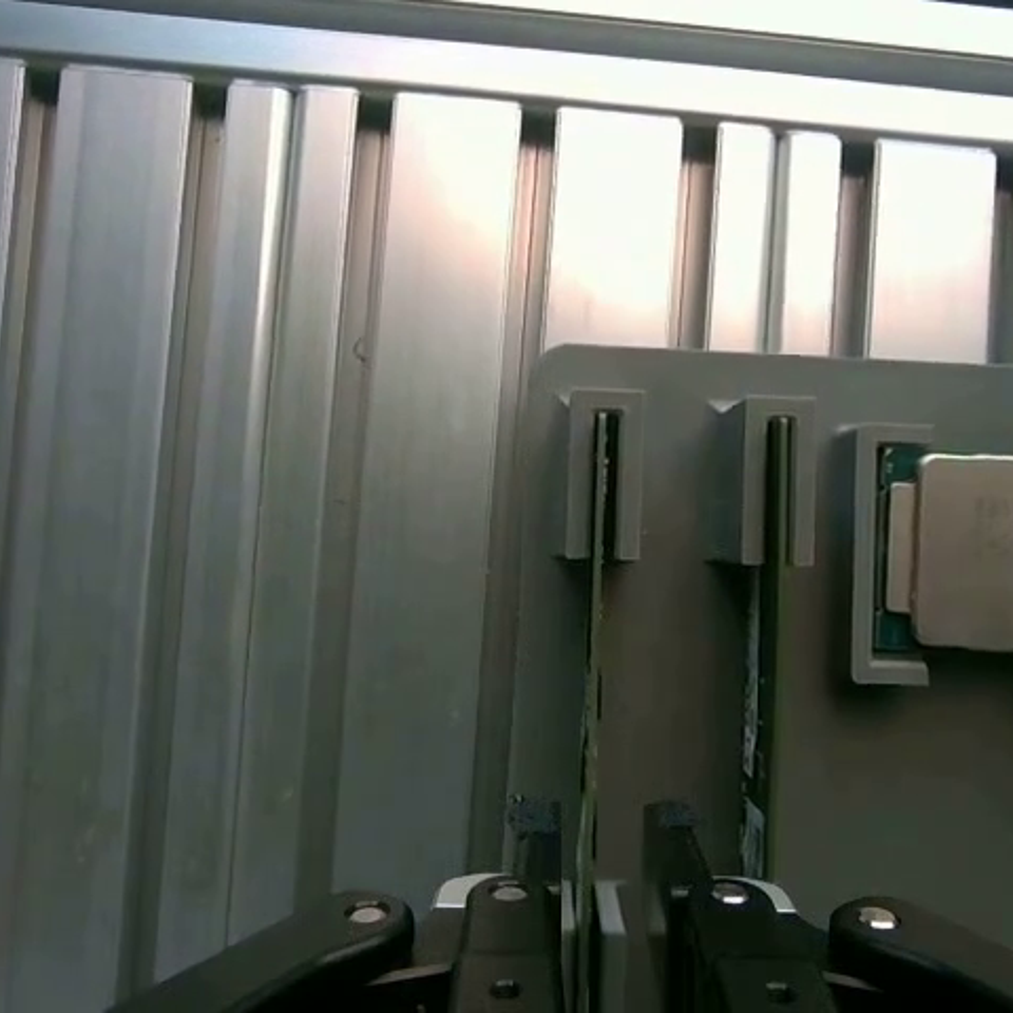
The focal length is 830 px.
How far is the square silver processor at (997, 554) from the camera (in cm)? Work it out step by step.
True size: about 4.3 cm
Edge pixels: (994, 651), (1001, 457)
Apparent size = sqrt((1001 - 994)^2 + (651 - 457)^2) = 194 px
Depth = focal length * true size / apparent size = 830 * 4.3 / 194 = 18.4 cm
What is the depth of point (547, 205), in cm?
20.4
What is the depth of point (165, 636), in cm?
19.4
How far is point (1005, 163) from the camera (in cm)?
21.0
